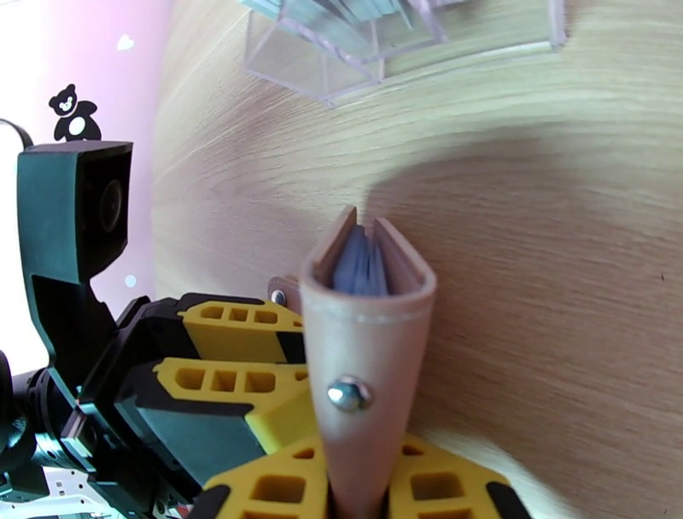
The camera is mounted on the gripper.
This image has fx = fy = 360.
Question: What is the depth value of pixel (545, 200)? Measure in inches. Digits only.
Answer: 3.0

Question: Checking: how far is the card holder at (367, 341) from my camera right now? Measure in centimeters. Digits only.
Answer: 5.0

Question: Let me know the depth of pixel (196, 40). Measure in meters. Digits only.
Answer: 0.287

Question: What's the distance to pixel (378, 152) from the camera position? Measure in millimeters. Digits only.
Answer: 117

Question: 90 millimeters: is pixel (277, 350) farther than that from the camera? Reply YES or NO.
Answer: YES

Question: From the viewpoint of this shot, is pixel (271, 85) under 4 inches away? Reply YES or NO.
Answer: NO

